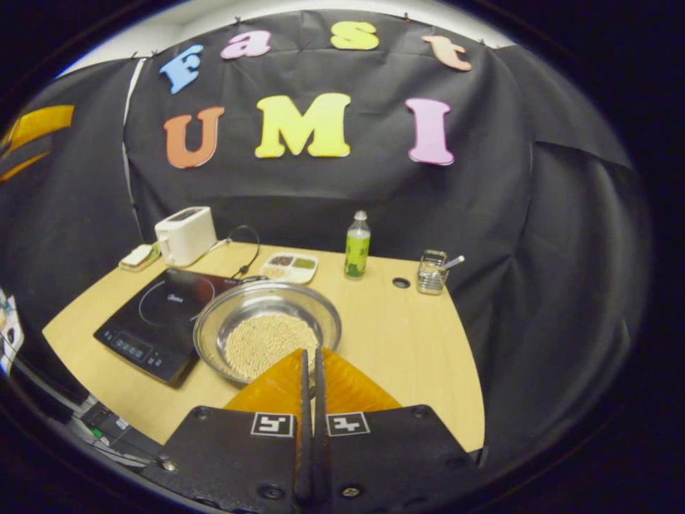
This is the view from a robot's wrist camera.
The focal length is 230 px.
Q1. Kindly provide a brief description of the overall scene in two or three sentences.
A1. A light wooden table stands before black fabric on which large, colourful letters spell "Fast UMI". Various kitchen items are arranged on the table, including a black cooktop, a white appliance, a metal bowl of pale grains or beans, a divided dish and a bottle with a green label. A dark gripper with orange fingers extends into the view from the bottom.

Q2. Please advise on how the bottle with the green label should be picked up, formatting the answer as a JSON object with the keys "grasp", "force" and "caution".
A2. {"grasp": "Close the fingers around the sides of the bottle's body and keep it upright.", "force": "Apply moderate, even pressure so that the bottle is neither crushed nor allowed to slip.", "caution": "Approach slowly to avoid tipping the bottle over."}

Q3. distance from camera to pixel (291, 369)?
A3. around 11.4 cm

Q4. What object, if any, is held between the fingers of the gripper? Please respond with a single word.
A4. Nothing

